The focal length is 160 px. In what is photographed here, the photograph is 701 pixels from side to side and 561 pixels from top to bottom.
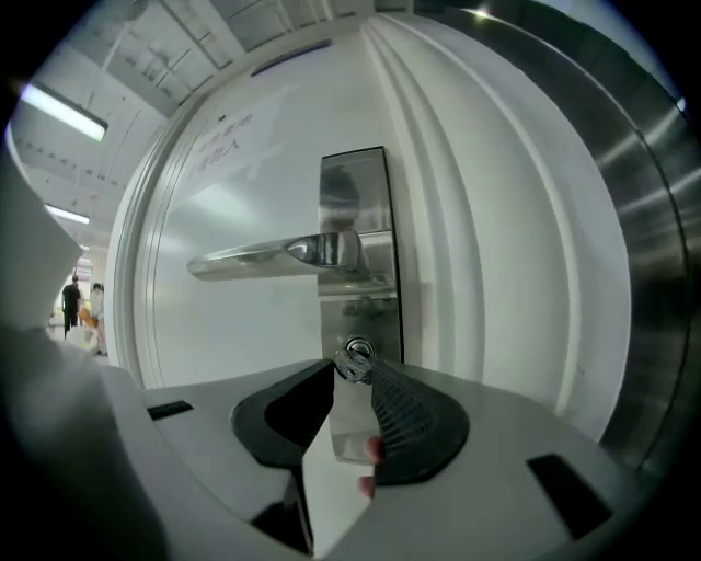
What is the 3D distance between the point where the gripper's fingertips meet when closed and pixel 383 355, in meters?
0.037

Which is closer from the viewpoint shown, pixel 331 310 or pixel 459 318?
pixel 459 318

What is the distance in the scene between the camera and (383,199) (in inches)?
5.53

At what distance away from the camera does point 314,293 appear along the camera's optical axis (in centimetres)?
15.2

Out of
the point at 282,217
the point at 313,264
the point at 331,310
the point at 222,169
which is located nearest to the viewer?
the point at 313,264

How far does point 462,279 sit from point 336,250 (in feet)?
0.271

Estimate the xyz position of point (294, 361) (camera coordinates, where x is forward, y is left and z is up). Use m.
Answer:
(0.151, 0.058, -0.082)

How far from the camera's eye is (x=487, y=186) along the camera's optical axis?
8.9 centimetres

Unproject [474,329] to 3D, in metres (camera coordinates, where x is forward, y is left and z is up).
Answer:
(0.090, -0.080, -0.032)

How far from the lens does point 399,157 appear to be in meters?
0.143

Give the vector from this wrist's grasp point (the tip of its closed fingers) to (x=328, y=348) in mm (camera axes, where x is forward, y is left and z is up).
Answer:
(33, 14, -9)

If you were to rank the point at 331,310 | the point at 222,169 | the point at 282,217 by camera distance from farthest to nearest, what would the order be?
the point at 222,169 > the point at 282,217 > the point at 331,310

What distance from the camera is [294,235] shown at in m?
0.163

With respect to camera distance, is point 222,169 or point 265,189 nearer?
point 265,189

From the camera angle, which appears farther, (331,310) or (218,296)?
(218,296)

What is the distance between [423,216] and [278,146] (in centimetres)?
22.4

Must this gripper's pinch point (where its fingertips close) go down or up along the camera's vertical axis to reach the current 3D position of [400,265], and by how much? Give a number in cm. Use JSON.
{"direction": "up", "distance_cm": 6.5}

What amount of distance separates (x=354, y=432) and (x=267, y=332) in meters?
0.134

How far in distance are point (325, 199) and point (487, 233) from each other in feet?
0.470

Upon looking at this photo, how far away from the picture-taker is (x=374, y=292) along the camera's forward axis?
130 mm

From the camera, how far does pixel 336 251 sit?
0.275ft

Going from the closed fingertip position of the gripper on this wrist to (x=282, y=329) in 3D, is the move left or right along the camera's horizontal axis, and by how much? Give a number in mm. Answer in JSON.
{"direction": "left", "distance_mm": 64}

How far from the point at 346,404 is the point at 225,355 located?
6.55 inches

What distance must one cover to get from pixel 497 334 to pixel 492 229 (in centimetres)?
6.9

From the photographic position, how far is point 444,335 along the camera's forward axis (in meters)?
0.098

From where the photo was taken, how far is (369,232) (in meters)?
0.139

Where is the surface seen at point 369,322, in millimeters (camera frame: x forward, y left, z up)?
(129, -14, -35)
